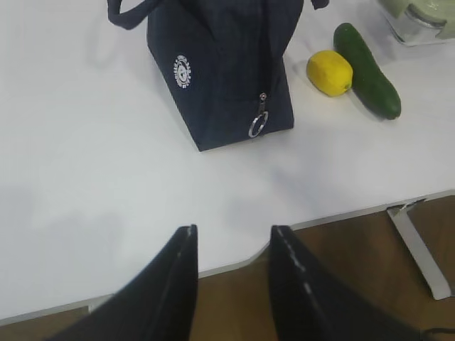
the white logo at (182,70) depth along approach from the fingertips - 27 cm
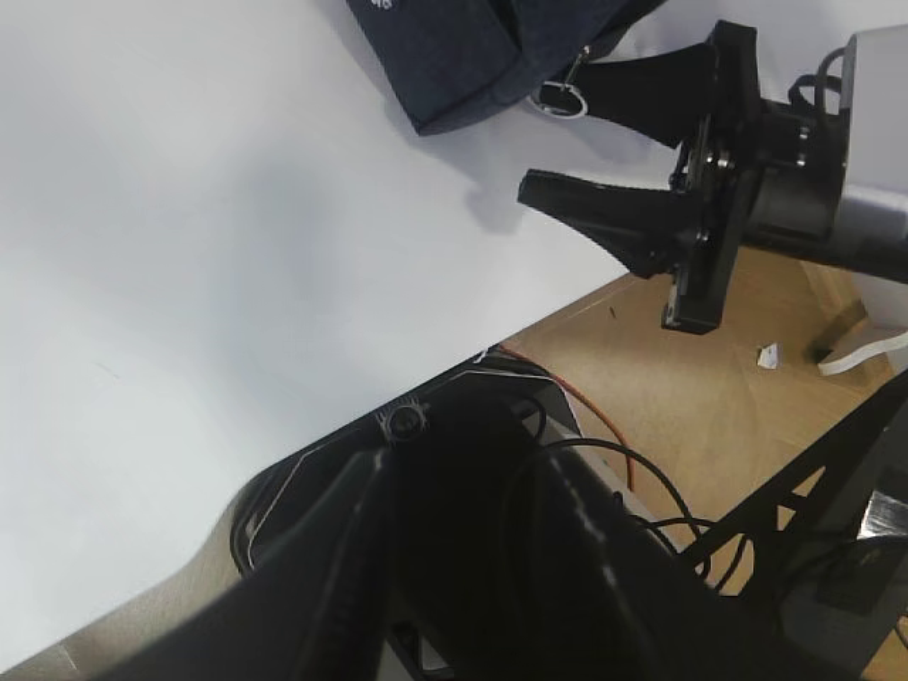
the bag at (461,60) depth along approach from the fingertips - 24 cm
